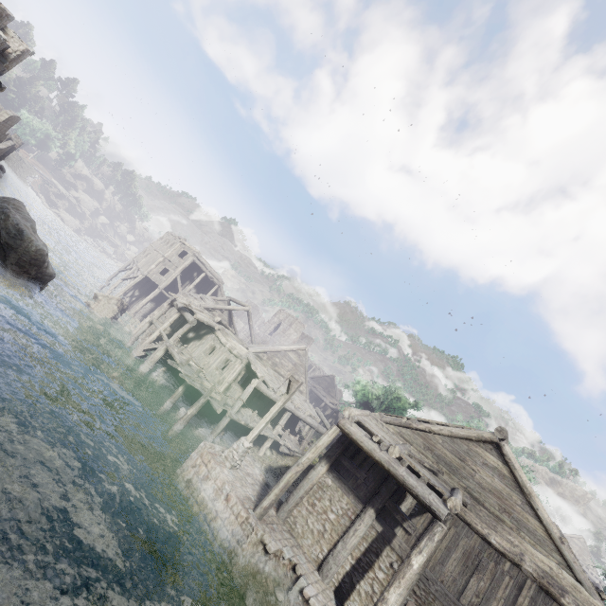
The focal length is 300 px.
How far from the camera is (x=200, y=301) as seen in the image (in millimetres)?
29359

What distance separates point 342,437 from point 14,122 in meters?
47.2

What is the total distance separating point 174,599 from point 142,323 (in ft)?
84.5

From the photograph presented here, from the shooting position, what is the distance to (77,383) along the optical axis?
13297 millimetres

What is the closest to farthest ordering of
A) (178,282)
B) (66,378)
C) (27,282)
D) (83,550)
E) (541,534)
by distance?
(83,550)
(541,534)
(66,378)
(27,282)
(178,282)

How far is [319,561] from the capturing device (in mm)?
11805

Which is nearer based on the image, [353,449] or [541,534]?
[541,534]

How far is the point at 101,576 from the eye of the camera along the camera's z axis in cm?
687

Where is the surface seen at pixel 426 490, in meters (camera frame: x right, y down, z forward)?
(4.13, 6.28, 10.12)

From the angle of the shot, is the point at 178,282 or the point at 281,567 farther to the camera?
the point at 178,282

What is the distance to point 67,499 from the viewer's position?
7902mm

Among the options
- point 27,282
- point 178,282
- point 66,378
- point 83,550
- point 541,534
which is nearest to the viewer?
point 83,550

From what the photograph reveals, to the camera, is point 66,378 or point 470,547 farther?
point 66,378

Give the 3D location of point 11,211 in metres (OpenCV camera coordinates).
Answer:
(-16.26, -5.10, 16.92)

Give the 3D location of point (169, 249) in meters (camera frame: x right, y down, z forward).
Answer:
(-14.83, -5.96, 33.78)

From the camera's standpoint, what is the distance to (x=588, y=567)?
145 ft

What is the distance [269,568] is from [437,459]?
7.53 m

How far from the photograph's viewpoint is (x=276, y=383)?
20.7 metres

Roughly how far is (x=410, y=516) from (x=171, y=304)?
82.1 feet

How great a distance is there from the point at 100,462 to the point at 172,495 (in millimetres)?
2953

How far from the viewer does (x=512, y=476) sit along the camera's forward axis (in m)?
11.1

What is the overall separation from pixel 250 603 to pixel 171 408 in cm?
1134

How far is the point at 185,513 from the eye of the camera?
1098cm
